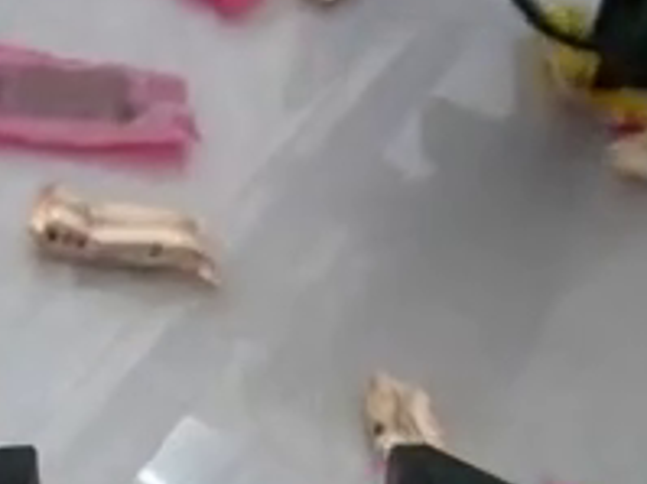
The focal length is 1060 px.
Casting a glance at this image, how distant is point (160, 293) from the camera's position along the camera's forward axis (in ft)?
1.301

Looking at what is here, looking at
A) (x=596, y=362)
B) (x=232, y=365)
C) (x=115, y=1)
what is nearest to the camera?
(x=232, y=365)

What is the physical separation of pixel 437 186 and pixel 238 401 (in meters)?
0.161

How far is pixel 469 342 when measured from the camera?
1.436ft

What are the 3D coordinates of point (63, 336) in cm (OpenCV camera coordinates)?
(-9.3, 3.4, 36.8)

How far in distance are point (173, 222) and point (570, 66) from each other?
0.863ft

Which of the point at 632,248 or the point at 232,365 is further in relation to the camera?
the point at 632,248

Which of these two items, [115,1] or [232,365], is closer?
[232,365]

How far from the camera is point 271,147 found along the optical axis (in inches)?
18.54

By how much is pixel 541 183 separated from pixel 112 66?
206 millimetres

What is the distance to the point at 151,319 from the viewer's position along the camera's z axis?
38.7 centimetres

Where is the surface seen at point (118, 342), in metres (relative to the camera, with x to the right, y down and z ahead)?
(-0.074, 0.036, 0.374)

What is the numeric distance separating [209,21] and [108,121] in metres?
0.098

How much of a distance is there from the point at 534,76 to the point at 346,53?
0.345 ft

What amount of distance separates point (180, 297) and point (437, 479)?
308 mm

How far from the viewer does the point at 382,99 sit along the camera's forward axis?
520 millimetres

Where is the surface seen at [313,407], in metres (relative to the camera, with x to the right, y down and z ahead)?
(-0.005, 0.061, 0.388)

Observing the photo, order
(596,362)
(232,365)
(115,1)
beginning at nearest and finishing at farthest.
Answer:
(232,365) < (596,362) < (115,1)

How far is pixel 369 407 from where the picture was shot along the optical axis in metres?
0.388

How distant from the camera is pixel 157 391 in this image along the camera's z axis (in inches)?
14.46

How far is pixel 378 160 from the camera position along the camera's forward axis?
49.1 cm

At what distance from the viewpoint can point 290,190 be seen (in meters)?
0.458
